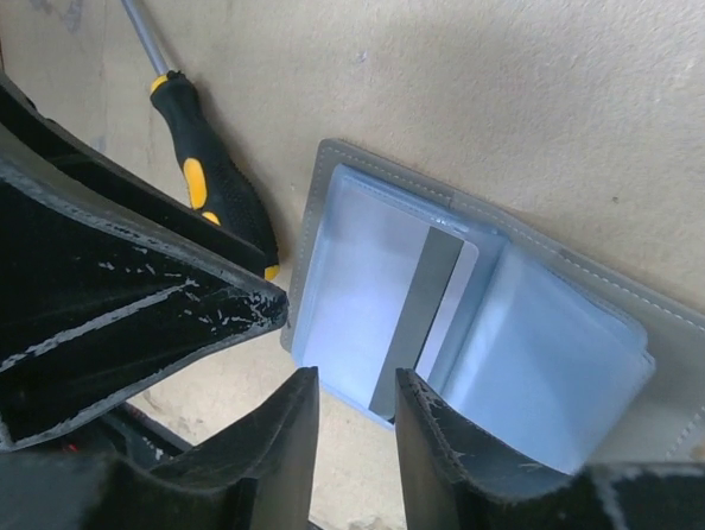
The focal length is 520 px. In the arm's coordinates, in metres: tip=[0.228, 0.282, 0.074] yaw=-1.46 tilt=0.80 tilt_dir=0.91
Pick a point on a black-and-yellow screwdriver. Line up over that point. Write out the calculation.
Black-and-yellow screwdriver: at (227, 202)
Going straight down, the gripper lands at: (435, 334)
Offset right in the picture ≈ -0.093 m
Offset up in the picture ≈ 0.042 m
Picture right, in the arm's axes = (cos(yaw), sin(yaw)) = (cos(-1.46), sin(-1.46)) = (0.111, -0.994)
Picture up, in the arm's axes = (-sin(yaw), cos(yaw)) = (0.994, 0.111)
Move = offset right × picture right + offset up × picture up = -0.093 × (0.111, -0.994) + 0.042 × (0.994, 0.111) = (0.031, 0.097) m
Target = tip + move = (0.228, 0.282) + (0.031, 0.097) = (0.259, 0.379) m
Distance to move = √(0.031² + 0.097²) = 0.102 m
Lined up before moving (within 0.02 m)? 0.102 ≥ 0.02, so no
